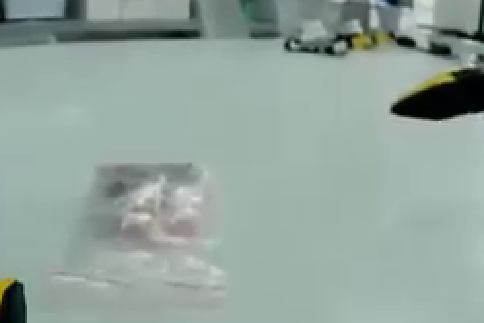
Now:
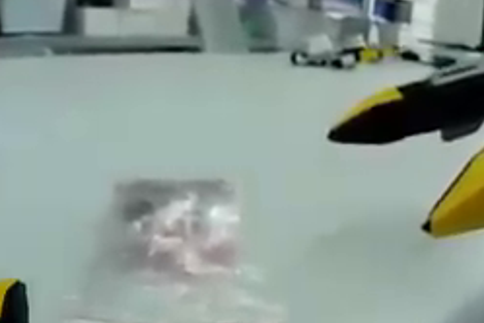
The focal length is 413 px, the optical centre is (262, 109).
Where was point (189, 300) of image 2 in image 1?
[152, 264]
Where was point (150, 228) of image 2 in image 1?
[124, 206]
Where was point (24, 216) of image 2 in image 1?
[23, 196]
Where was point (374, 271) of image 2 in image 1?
[314, 247]
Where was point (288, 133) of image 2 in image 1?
[265, 121]
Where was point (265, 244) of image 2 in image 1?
[223, 221]
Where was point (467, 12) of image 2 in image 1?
out of view
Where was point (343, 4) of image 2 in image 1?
out of view
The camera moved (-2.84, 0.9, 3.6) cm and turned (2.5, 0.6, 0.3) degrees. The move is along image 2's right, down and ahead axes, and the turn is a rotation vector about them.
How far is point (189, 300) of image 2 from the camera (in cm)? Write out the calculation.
In image 1: (152, 264)
Lens distortion: too large to triangulate
Estimated depth ≈ 16.2 cm
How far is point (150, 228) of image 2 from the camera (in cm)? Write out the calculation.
In image 1: (124, 206)
Lens distortion: too large to triangulate
Estimated depth ≈ 19.1 cm
